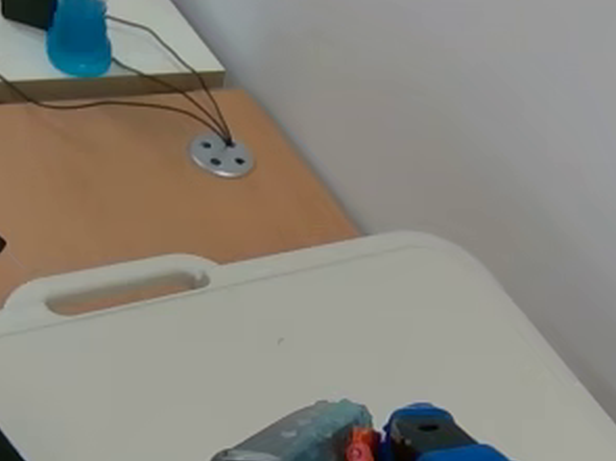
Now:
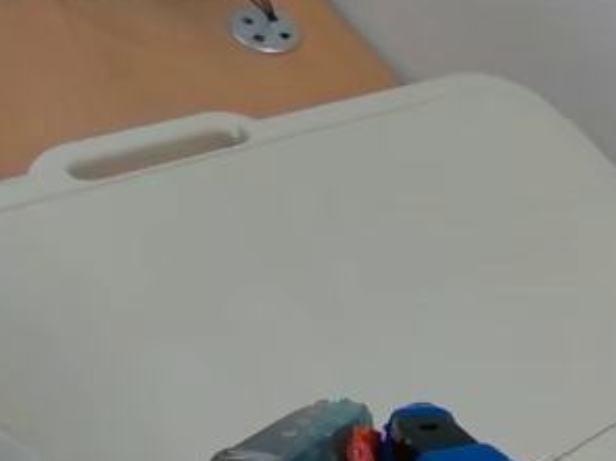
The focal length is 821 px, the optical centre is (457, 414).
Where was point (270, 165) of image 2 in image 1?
[228, 309]
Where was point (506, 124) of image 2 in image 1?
[439, 278]
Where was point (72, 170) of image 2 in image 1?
[47, 302]
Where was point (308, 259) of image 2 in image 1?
[258, 397]
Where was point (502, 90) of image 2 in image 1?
[437, 247]
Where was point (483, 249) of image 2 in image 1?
[413, 393]
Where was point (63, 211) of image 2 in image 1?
[40, 344]
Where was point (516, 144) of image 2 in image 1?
[447, 298]
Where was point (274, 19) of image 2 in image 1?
[231, 145]
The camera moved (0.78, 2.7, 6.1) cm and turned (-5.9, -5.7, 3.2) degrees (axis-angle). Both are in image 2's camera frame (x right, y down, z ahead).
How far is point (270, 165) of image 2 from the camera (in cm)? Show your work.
In image 1: (228, 309)
Lens distortion: small
With the camera's turn undone = (228, 309) rotated by (5.9, 5.7, -3.2) degrees = (303, 236)
Parallax in y = 236 - 165 = 71 px
Pixels from centre = 236 - 414 = -178 px
Depth = (focal length * move down - pixels from centre * move ahead) / parallax = (821 * 2.7 - (-178) * 6.1) / 71 = (2216.7 - (-1085.8)) / 71 = 3302.5 / 71 = 46.5 cm
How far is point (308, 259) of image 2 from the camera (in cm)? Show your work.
In image 1: (258, 397)
Lens distortion: small
With the camera's turn undone = (258, 397) rotated by (5.9, 5.7, -3.2) degrees = (339, 322)
Parallax in y = 322 - 259 = 63 px
Pixels from centre = 322 - 414 = -92 px
Depth = (focal length * move down - pixels from centre * move ahead) / parallax = (821 * 2.7 - (-92) * 6.1) / 63 = (2216.7 - (-561.2)) / 63 = 2777.9 / 63 = 44.1 cm
